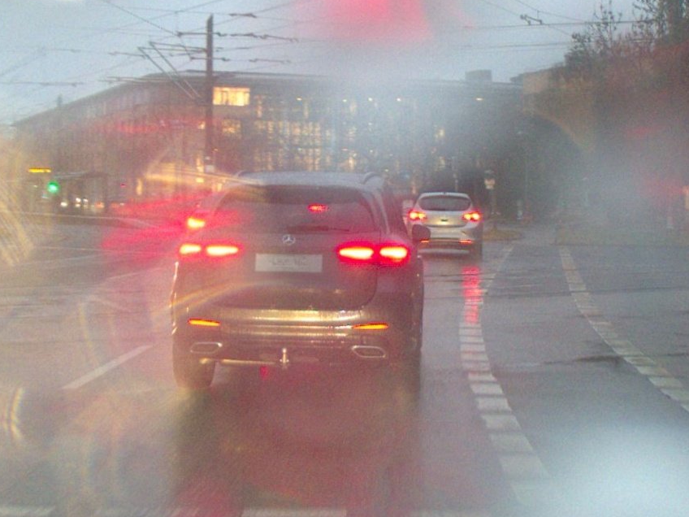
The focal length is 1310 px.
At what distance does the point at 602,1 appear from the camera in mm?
44103

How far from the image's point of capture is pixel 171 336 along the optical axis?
8.79 meters

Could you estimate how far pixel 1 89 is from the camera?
44.3 meters

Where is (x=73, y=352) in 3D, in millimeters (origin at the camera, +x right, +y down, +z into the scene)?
(-1788, 591, 8642)

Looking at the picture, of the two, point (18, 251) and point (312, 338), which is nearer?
point (312, 338)

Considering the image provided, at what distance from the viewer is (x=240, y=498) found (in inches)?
345

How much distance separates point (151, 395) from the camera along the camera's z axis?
28.5 ft

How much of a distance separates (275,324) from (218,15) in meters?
2.03

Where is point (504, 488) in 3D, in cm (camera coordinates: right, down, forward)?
(104, 143, 866)

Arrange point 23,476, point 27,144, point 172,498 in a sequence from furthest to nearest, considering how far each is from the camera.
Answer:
point 27,144 > point 172,498 > point 23,476

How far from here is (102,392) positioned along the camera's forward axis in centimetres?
874

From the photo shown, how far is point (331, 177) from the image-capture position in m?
8.82

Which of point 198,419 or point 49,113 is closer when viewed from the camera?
point 198,419

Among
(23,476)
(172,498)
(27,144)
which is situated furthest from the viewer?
(27,144)

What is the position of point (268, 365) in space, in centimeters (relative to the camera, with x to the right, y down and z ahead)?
(-51, 69, 891)

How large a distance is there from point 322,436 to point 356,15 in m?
2.69

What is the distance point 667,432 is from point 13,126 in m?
38.7

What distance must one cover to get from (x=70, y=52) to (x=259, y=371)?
37827mm

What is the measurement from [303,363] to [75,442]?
164cm

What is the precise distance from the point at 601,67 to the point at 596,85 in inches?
115

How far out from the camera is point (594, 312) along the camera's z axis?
641 inches

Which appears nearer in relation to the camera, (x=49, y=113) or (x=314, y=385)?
(x=314, y=385)

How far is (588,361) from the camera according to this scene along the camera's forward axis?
11.5 m
